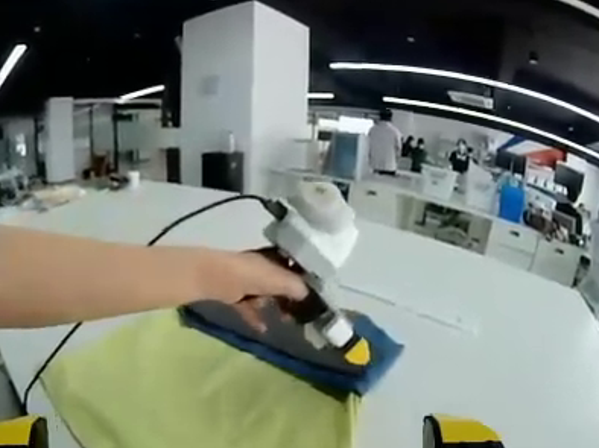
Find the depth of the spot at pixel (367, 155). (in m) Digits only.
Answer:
2.65
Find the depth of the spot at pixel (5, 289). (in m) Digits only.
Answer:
0.14
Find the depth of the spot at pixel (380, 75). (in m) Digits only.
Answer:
5.49
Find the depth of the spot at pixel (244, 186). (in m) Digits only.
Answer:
3.09
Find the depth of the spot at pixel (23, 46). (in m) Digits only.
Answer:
2.75
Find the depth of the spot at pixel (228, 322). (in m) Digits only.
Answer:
0.45
